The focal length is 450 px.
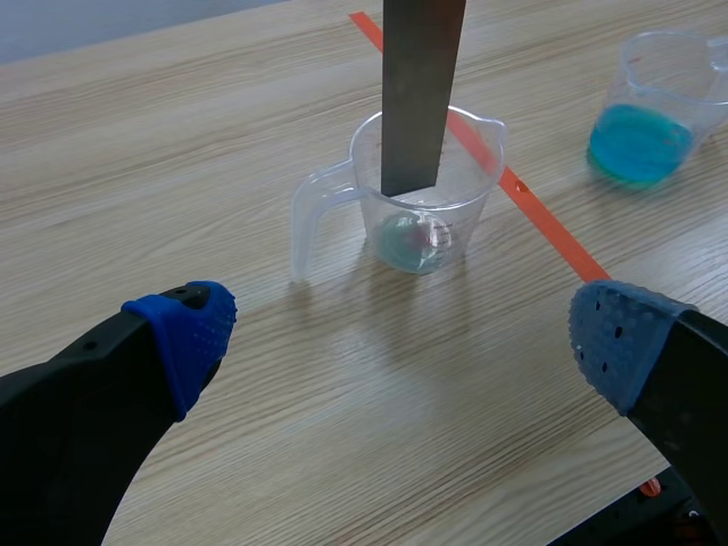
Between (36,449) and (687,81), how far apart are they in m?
0.471

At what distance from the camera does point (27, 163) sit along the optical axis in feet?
1.265

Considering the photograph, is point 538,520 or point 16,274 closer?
point 538,520

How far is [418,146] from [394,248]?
0.070 meters

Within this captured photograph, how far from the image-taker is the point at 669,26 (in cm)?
51.2

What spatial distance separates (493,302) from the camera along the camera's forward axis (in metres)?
0.312

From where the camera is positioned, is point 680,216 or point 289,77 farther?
point 289,77

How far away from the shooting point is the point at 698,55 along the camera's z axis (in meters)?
0.347

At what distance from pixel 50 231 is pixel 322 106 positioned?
0.840ft

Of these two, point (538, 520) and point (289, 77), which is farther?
point (289, 77)

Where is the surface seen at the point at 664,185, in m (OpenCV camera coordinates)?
(0.251, -0.081, 0.374)

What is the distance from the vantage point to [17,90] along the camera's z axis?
441 mm

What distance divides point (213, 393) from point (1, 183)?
0.913 feet

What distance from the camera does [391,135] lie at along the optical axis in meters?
0.247

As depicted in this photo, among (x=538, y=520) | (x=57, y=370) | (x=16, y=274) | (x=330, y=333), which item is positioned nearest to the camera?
(x=57, y=370)

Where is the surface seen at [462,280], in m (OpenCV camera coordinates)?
(0.068, -0.001, 0.322)

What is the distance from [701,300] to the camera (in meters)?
0.314

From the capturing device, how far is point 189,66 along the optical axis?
18.32 inches

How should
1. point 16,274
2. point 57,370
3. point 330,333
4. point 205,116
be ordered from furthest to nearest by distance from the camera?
1. point 205,116
2. point 16,274
3. point 330,333
4. point 57,370

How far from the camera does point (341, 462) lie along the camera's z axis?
25.6 cm

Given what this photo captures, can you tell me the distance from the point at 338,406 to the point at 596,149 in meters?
0.305

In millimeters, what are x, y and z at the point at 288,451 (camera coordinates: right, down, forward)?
(-46, 98, 259)

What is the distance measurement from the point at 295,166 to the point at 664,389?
34.5 centimetres
